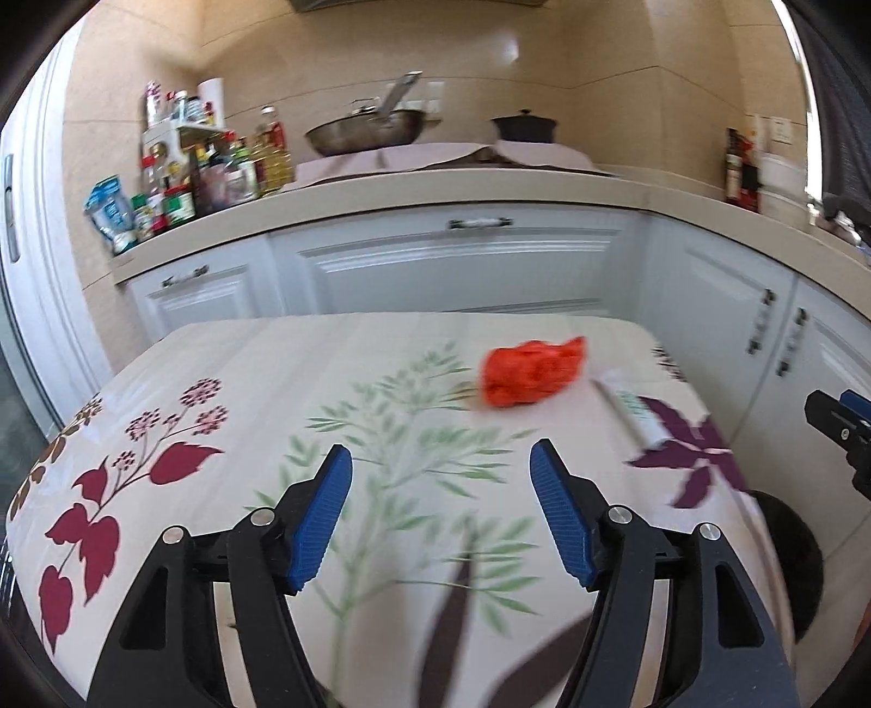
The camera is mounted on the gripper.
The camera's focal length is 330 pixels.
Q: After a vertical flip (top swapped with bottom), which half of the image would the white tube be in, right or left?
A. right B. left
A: A
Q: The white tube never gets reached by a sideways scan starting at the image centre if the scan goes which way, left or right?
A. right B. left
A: B
